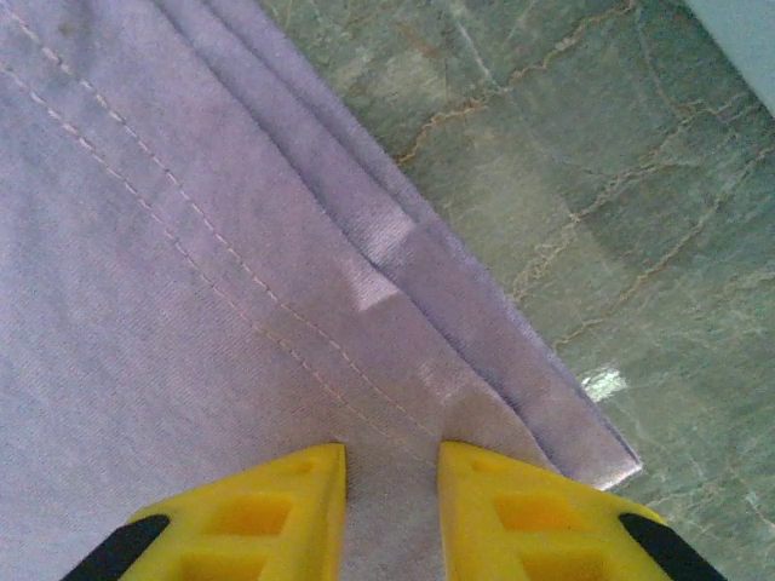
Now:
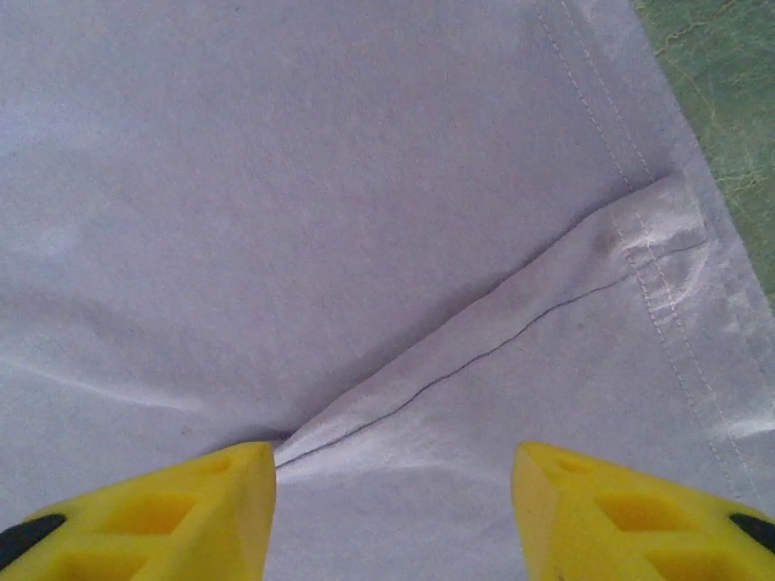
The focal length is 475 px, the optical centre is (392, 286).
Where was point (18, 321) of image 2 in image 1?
out of view
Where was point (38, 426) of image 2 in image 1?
out of view
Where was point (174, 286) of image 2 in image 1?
out of view
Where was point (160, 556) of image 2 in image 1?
on the gripper
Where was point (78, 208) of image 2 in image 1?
out of view
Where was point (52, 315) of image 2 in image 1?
out of view
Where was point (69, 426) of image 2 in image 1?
out of view
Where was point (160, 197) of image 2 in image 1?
out of view
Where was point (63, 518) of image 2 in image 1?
on the gripper
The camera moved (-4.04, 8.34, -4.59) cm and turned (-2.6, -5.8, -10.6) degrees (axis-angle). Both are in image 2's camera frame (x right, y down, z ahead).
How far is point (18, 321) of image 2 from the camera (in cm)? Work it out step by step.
Match in image 1: out of view, so can't triangulate
Depth by eye ≈ 18.7 cm
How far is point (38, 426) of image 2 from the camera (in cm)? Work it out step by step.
Match in image 1: out of view, so can't triangulate
Depth by eye ≈ 20.1 cm
